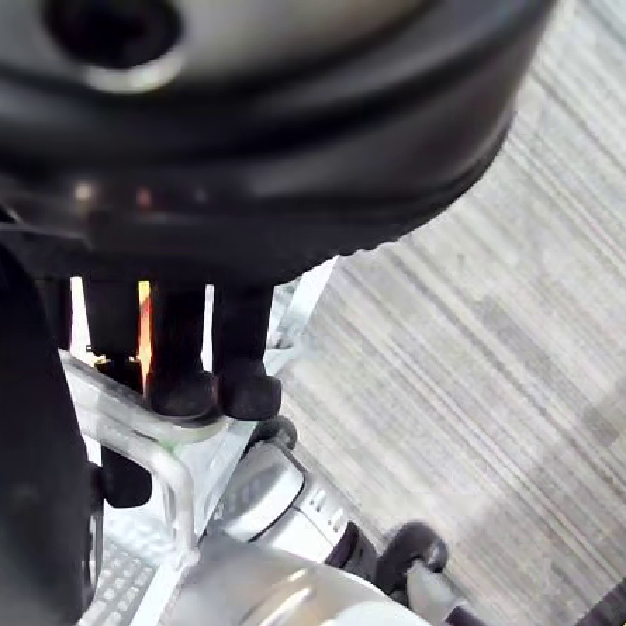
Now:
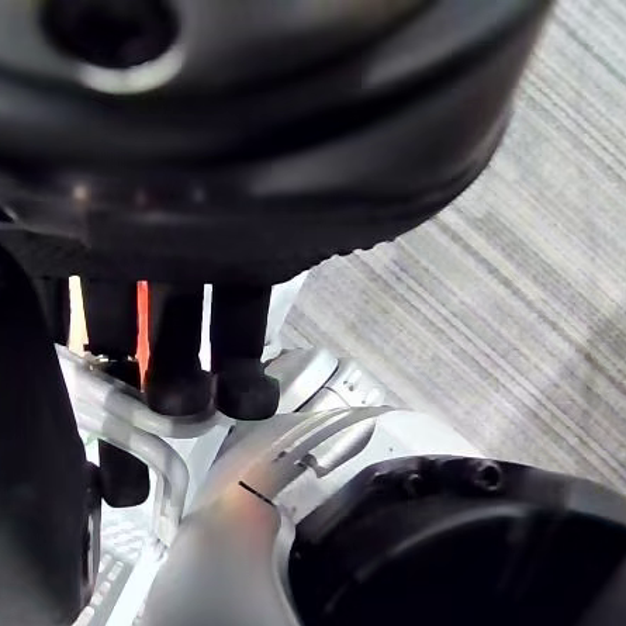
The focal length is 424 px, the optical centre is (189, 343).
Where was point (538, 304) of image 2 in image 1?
[528, 388]
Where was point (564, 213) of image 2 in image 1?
[561, 302]
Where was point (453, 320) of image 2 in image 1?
[446, 398]
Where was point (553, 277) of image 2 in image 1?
[545, 365]
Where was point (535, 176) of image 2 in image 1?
[534, 265]
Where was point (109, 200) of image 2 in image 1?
on the gripper
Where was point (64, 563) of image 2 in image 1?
on the gripper
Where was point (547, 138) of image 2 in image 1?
[550, 228]
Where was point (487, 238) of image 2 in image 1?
[483, 322]
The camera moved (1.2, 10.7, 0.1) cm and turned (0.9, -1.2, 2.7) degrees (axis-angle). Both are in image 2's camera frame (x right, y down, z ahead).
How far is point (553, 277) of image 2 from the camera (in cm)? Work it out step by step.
In image 1: (545, 365)
Lens distortion: small
Without the rotation = (545, 365) rotated by (-0.9, 1.2, -2.7) degrees = (561, 355)
Disparity in y = 355 − 277 = 78 px
Pixels from centre = 355 − 343 = 12 px
Depth = (focal length × move down − pixels from centre × move ahead) ÷ disparity = (424 × 10.7 − 12 × 0.1) ÷ 78 = (4536.8 − 1.2) ÷ 78 = 4535.6 ÷ 78 = 58.1 cm
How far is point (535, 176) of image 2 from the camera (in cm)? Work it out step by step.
In image 1: (534, 265)
Lens distortion: small
Without the rotation = (534, 265) rotated by (-0.9, 1.2, -2.7) degrees = (544, 254)
Disparity in y = 254 − 176 = 78 px
Pixels from centre = 254 − 343 = -89 px
Depth = (focal length × move down − pixels from centre × move ahead) ÷ disparity = (424 × 10.7 − (-89) × 0.1) ÷ 78 = (4536.8 − (-8.9)) ÷ 78 = 4545.7 ÷ 78 = 58.3 cm
